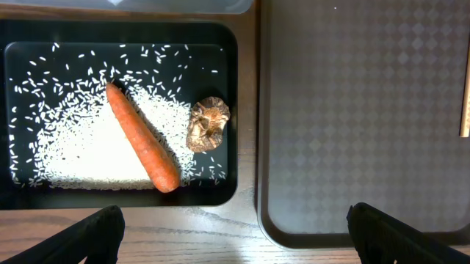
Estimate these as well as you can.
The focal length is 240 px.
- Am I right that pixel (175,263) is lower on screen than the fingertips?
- Yep.
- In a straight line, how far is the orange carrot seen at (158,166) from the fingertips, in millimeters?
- Around 178 millimeters to the orange carrot seen at (158,166).
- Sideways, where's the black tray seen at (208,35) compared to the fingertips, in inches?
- That's 1.2 inches left.
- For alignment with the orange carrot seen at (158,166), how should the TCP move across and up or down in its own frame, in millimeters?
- The in-plane displacement from the gripper axis to the orange carrot seen at (158,166) amounts to 82 millimeters left and 71 millimeters down.
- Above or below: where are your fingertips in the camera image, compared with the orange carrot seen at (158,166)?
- In the camera image, the fingertips are below the orange carrot seen at (158,166).
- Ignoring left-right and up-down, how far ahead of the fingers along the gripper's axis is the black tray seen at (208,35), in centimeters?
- 21.4 centimeters forward.
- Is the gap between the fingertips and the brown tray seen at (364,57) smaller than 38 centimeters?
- Yep.
